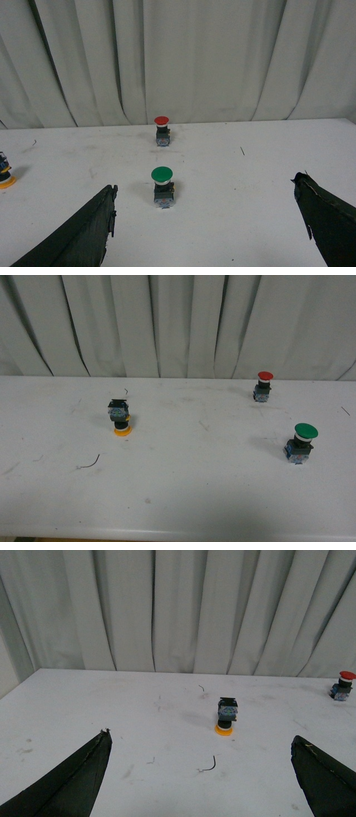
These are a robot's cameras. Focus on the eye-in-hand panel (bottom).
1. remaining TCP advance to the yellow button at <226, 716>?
About 10.9in.
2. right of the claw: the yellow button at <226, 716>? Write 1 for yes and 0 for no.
1
